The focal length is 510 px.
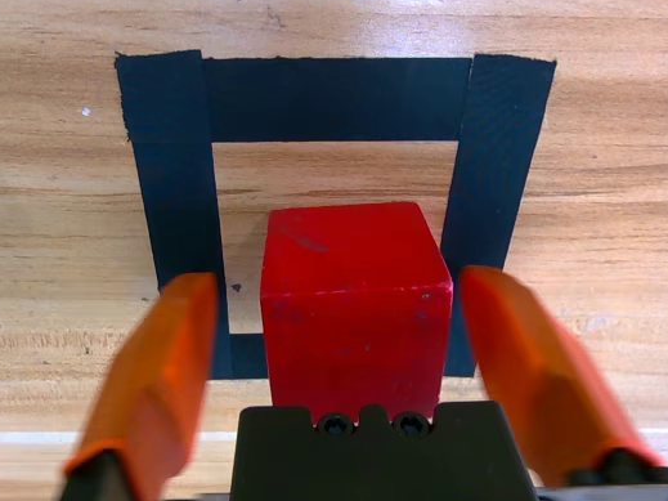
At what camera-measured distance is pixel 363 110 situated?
0.125 metres

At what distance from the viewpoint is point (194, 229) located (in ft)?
0.455

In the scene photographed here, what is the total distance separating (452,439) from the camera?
6.8 centimetres

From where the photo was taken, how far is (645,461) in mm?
83

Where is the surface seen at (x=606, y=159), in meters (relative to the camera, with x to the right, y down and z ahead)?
(0.071, -0.024, 0.136)

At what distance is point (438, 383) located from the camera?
4.79 inches

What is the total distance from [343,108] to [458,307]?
0.071m

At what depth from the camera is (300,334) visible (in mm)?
114

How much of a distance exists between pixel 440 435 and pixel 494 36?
0.092m

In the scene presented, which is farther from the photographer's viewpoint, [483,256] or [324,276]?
[483,256]

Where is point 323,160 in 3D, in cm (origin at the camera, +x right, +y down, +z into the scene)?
(-0.3, -2.3, 13.1)

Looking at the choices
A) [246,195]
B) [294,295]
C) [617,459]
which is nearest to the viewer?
[617,459]

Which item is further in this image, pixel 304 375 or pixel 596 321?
pixel 596 321

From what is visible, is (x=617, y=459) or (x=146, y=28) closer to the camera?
(x=617, y=459)

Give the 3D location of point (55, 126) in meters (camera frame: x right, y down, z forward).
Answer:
(-0.069, -0.031, 0.121)

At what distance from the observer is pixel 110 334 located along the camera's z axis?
15.6 cm

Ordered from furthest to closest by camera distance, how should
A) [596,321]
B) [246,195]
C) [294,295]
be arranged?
[596,321], [246,195], [294,295]

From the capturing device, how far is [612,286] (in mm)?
158

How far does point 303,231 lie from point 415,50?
5.1cm

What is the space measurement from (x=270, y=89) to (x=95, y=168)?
0.050 meters

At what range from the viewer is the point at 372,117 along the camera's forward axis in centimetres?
12.6

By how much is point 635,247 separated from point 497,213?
45mm

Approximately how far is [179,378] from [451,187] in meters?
0.084
